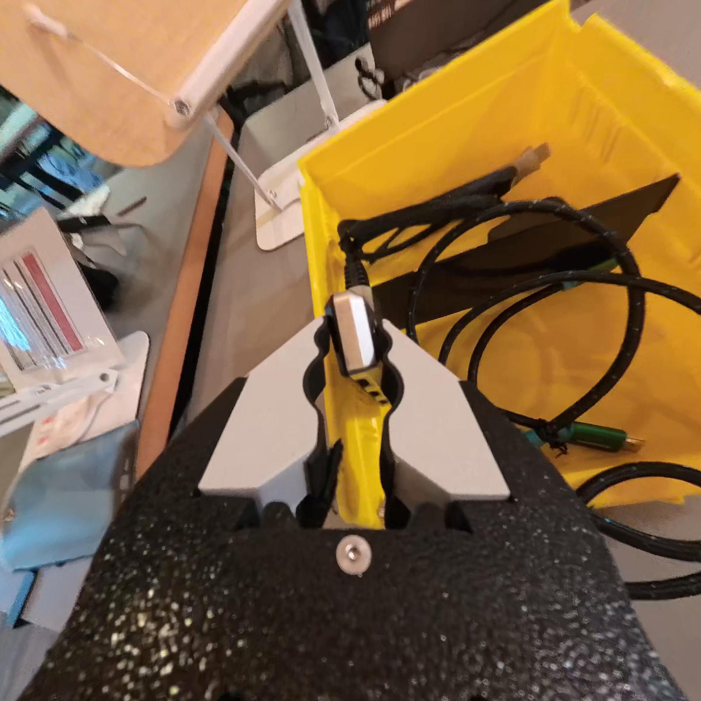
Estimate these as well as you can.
Relative to the camera, is the spot at pixel (98, 182) farther off than the spot at pixel (699, 475)?
Yes
Less than 70 centimeters from the camera: is that where the spot at pixel (291, 17) is?
Yes
I need to know which is nearer the camera, the spot at pixel (165, 195) or the spot at pixel (392, 54).
The spot at pixel (392, 54)
Would you say the spot at pixel (85, 455) sits under 59 centimeters away from the camera?
Yes
The spot at pixel (291, 17) is how far from the spot at pixel (165, 195)?
~32.9 centimeters
